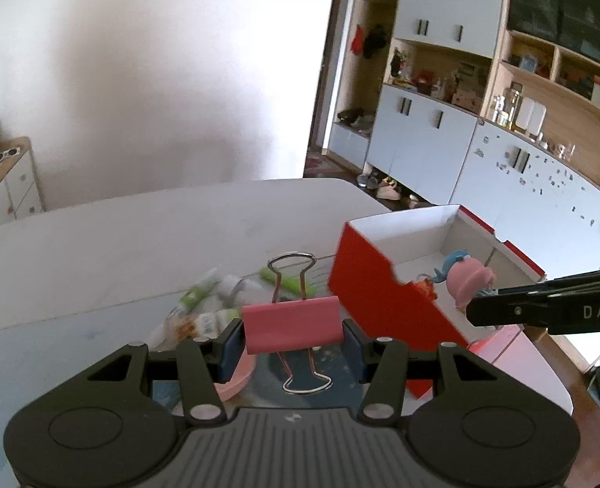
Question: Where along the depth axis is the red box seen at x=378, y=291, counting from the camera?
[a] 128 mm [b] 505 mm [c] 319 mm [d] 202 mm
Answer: [c] 319 mm

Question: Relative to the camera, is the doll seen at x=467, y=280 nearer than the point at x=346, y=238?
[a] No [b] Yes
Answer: [b] Yes

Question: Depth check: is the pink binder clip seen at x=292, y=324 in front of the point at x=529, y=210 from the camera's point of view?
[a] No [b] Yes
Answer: [b] Yes

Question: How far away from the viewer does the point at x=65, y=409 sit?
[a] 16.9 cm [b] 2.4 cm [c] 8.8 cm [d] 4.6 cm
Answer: [d] 4.6 cm

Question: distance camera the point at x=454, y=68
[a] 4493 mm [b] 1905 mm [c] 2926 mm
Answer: [b] 1905 mm

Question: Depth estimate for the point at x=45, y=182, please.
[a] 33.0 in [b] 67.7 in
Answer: [a] 33.0 in

